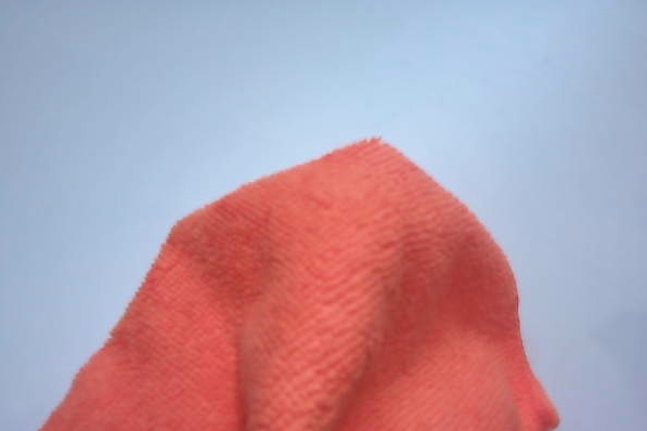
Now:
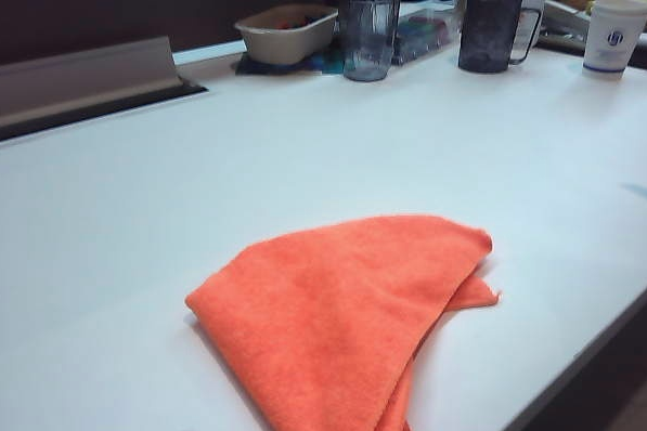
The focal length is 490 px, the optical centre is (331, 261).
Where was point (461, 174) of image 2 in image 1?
[514, 109]
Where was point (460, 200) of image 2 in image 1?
[514, 178]
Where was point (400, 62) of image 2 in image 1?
out of view
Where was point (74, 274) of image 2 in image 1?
out of view
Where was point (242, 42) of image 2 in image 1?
out of view
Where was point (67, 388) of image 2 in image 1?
out of view
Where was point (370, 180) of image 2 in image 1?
[363, 119]
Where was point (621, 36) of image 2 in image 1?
out of view
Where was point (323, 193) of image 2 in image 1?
[283, 153]
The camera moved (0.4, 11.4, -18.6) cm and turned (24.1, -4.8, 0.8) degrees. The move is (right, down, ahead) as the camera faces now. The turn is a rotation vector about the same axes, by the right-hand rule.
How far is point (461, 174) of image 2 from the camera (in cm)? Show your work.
In image 1: (514, 109)
Lens distortion: small
Corrected for the turn = (514, 109) rotated by (-24.1, 4.8, -0.8) degrees = (554, 316)
Disparity in y = 316 - 174 = 142 px
Pixels from centre = 316 - 261 = 55 px
Depth = (focal length * move down - pixels from centre * move ahead) / disparity = (490 * 11.4 - 55 * (-18.6)) / 142 = (5586 - (-1023)) / 142 = 6609 / 142 = 46.5 cm
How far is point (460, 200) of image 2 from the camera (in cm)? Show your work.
In image 1: (514, 178)
Lens distortion: small
Corrected for the turn = (514, 178) rotated by (-24.1, 4.8, -0.8) degrees = (567, 385)
Disparity in y = 385 - 200 = 185 px
Pixels from centre = 385 - 261 = 124 px
Depth = (focal length * move down - pixels from centre * move ahead) / disparity = (490 * 11.4 - 124 * (-18.6)) / 185 = (5586 - (-2306.4)) / 185 = 7892.4 / 185 = 42.7 cm
